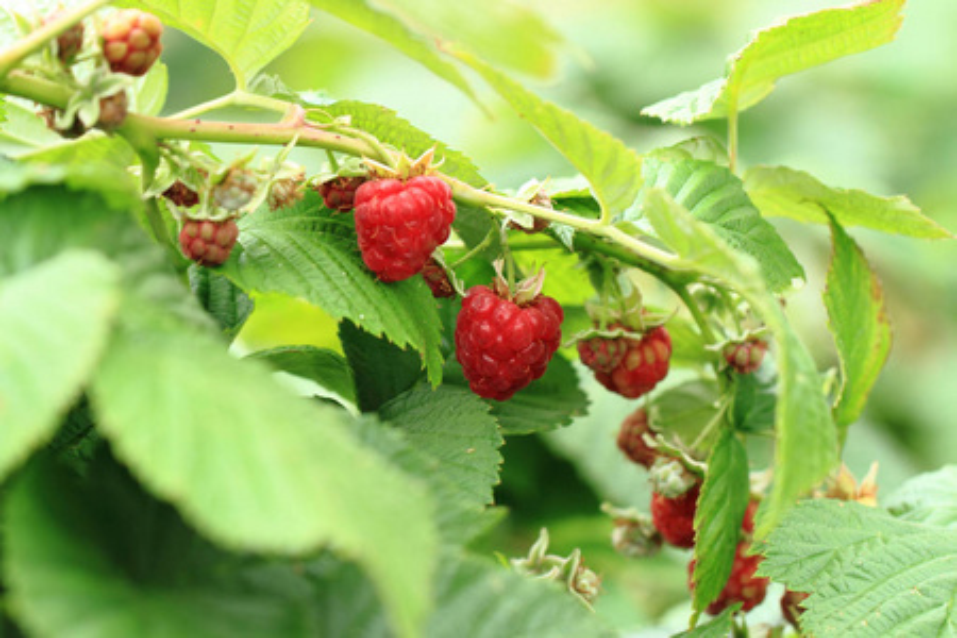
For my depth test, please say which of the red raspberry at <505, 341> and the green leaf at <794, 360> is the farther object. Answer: red raspberry
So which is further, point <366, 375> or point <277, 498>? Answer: point <366, 375>
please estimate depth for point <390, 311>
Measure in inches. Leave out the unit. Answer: 12.2
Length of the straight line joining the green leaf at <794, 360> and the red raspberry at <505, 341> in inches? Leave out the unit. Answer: 2.8
